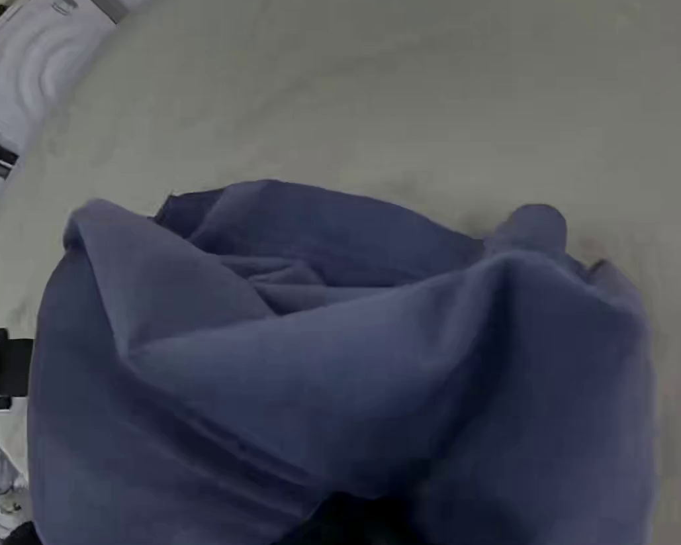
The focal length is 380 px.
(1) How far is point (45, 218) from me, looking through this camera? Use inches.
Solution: Maybe 13.0 in.
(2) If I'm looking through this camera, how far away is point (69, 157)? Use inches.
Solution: It's 14.7 in away.
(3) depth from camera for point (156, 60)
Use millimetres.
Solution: About 369 mm from the camera.
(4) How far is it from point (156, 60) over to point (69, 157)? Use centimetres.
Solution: I'd say 15.2 cm.
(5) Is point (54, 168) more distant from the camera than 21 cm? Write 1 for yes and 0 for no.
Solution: 1
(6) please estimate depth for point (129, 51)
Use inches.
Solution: Somewhere near 20.1 in.
